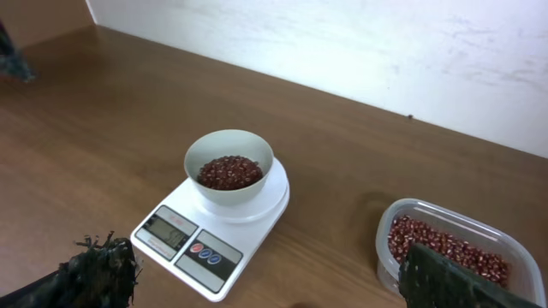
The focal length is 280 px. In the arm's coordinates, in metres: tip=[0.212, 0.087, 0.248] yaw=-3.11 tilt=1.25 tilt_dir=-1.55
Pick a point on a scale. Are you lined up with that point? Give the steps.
Scale: pixel (193, 248)
Going straight down, the gripper lands: below the image
Offset right in the image ≈ -0.093 m
Offset up in the image ≈ 0.131 m
Image right, in the arm's axes = (cos(yaw), sin(yaw)) = (cos(-3.11), sin(-3.11)) = (-1.000, -0.032)
Image up, in the arm's axes = (-sin(yaw), cos(yaw)) = (0.032, -1.000)
Move = offset right · image right + offset up · image up = -0.093 · (-1.000, -0.032) + 0.131 · (0.032, -1.000) = (0.097, -0.128) m
New position = tip + move = (0.212, 0.087) + (0.097, -0.128) = (0.309, -0.041) m
Distance to move = √(0.097² + (-0.128)²) = 0.161 m
Lined up (within 0.02 m)? 0.161 ≥ 0.02, so no
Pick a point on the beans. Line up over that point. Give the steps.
Beans: pixel (229, 171)
Going straight down, the gripper lands: below the image
Offset right in the image ≈ -0.056 m
Offset up in the image ≈ 0.235 m
Image right, in the arm's axes = (cos(yaw), sin(yaw)) = (cos(-3.11), sin(-3.11)) = (-1.000, -0.032)
Image up, in the arm's axes = (-sin(yaw), cos(yaw)) = (0.032, -1.000)
Move = offset right · image right + offset up · image up = -0.056 · (-1.000, -0.032) + 0.235 · (0.032, -1.000) = (0.064, -0.233) m
New position = tip + move = (0.212, 0.087) + (0.064, -0.233) = (0.276, -0.146) m
Distance to move = √(0.064² + (-0.233)²) = 0.242 m
Already lined up (within 0.02 m)? 0.242 ≥ 0.02, so no
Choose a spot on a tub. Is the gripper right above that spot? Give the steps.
Tub: pixel (505, 244)
Going straight down, the gripper lands: below the image
Offset right in the image ≈ 0.278 m
Offset up in the image ≈ 0.119 m
Image right, in the arm's axes = (cos(yaw), sin(yaw)) = (cos(-3.11), sin(-3.11)) = (-1.000, -0.032)
Image up, in the arm's axes = (-sin(yaw), cos(yaw)) = (0.032, -1.000)
Move = offset right · image right + offset up · image up = 0.278 · (-1.000, -0.032) + 0.119 · (0.032, -1.000) = (-0.274, -0.128) m
New position = tip + move = (0.212, 0.087) + (-0.274, -0.128) = (-0.062, -0.041) m
Distance to move = √((-0.274)² + (-0.128)²) = 0.302 m
Lined up (within 0.02 m)? 0.302 ≥ 0.02, so no
